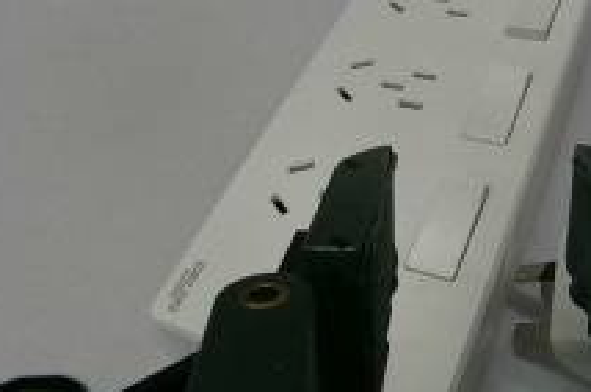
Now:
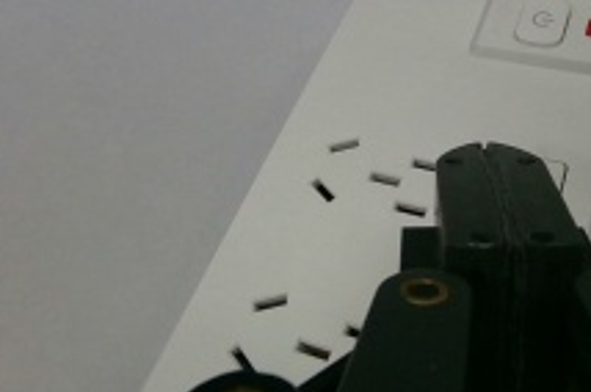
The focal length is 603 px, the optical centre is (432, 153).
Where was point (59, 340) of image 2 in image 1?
[204, 124]
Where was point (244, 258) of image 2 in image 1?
[343, 44]
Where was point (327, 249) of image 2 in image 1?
[399, 37]
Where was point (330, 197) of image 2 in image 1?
[401, 10]
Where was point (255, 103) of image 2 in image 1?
out of view
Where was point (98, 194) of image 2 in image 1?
[226, 43]
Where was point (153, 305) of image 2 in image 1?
[270, 102]
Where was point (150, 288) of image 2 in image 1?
[267, 93]
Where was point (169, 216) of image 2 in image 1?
[279, 53]
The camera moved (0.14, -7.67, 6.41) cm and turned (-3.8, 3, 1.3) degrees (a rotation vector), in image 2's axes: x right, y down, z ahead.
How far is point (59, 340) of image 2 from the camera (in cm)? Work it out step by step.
Match in image 1: (204, 124)
Lens distortion: small
With the camera's turn undone = (204, 124) rotated by (3.8, -3, -1.3) degrees = (165, 88)
Shift in y = 88 - 340 = -252 px
Pixels from centre = 88 - 153 = -65 px
Depth = (focal length * move down - pixels from centre * move ahead) / shift = (603 * (-7.67) - (-65) * 6.41) / (-252) = (-4625.01 - (-416.65)) / (-252) = -4208.36 / (-252) = 16.7 cm
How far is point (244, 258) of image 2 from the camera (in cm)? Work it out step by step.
Match in image 1: (343, 44)
Lens distortion: small
With the camera's turn undone = (343, 44) rotated by (3.8, -3, -1.3) degrees = (306, 3)
Shift in y = 3 - 258 = -255 px
Pixels from centre = 3 - 153 = -150 px
Depth = (focal length * move down - pixels from centre * move ahead) / shift = (603 * (-7.67) - (-150) * 6.41) / (-255) = (-4625.01 - (-961.5)) / (-255) = -3663.51 / (-255) = 14.4 cm
